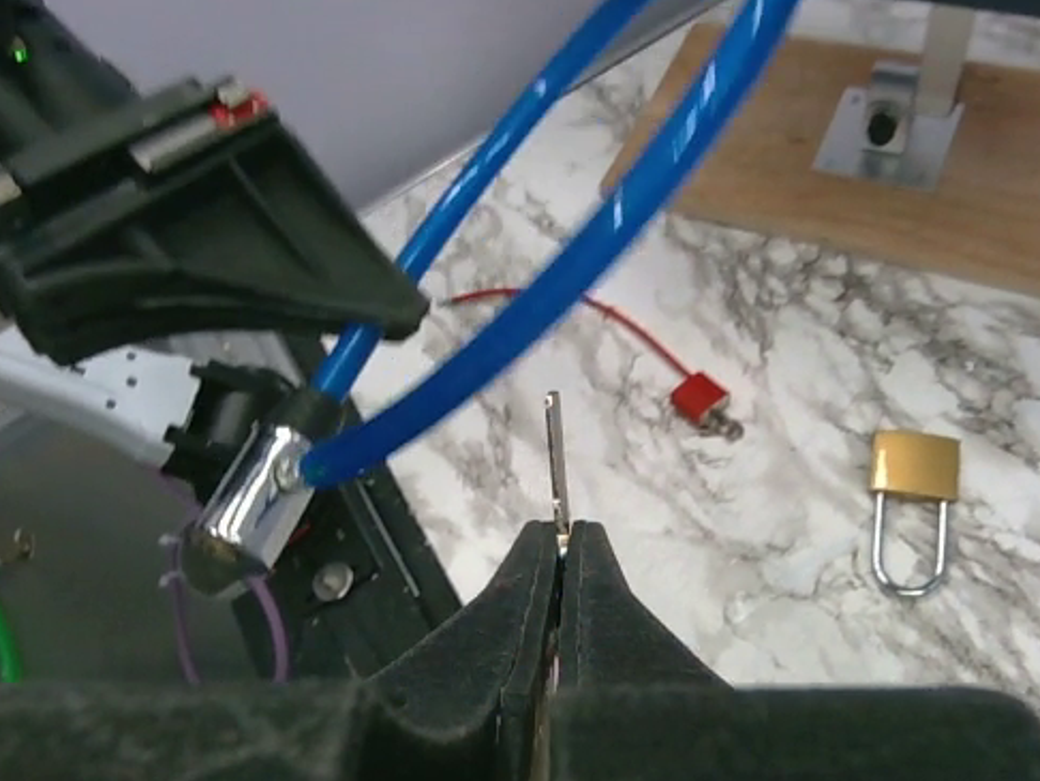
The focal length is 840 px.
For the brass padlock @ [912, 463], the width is 4.7 cm.
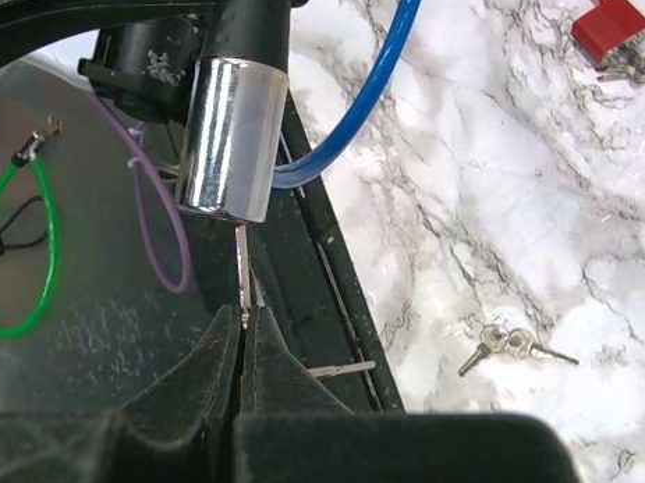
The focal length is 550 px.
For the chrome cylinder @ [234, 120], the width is 2.3 cm.
